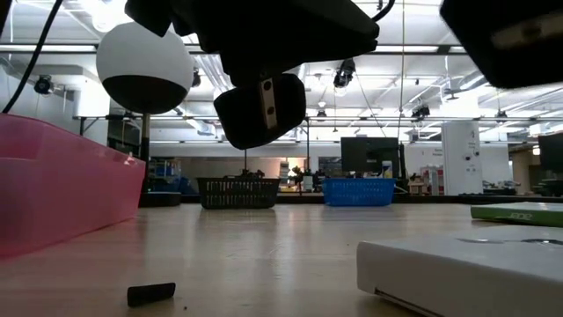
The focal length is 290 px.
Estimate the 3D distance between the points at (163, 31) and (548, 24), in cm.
26.1
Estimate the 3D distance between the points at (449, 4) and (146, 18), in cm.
22.8
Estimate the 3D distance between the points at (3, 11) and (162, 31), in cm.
28.1
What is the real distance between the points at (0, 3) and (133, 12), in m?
0.27
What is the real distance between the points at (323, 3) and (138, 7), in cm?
19.0
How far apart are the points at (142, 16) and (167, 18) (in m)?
0.02
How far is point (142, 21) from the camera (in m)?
0.24
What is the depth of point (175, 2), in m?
0.19
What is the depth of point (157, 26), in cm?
24.9
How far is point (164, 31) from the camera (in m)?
0.26
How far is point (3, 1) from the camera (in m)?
0.36
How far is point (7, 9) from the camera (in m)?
0.37
